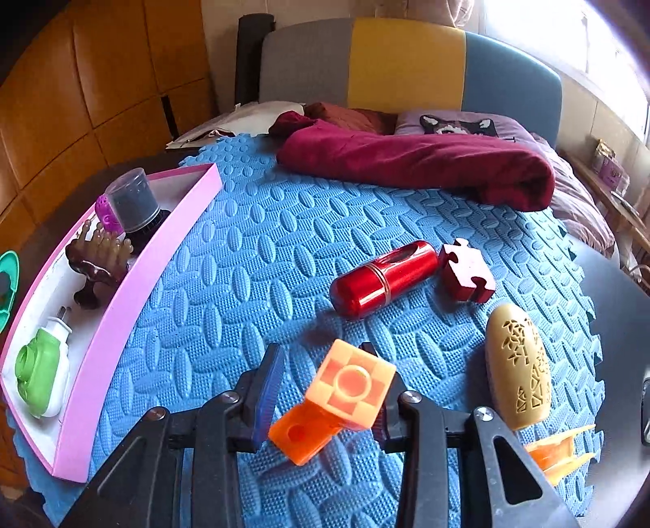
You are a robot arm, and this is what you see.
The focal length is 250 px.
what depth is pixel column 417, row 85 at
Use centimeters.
Approx. 54.6 centimetres
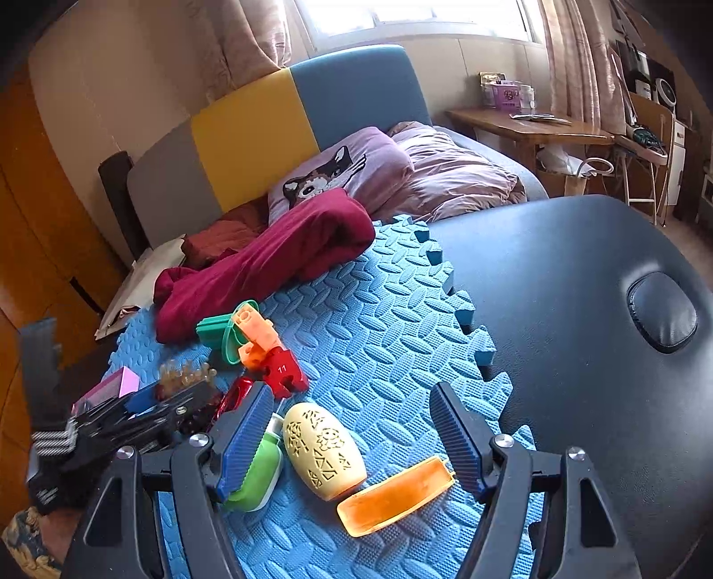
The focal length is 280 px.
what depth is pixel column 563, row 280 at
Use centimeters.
Approx. 22.1 centimetres
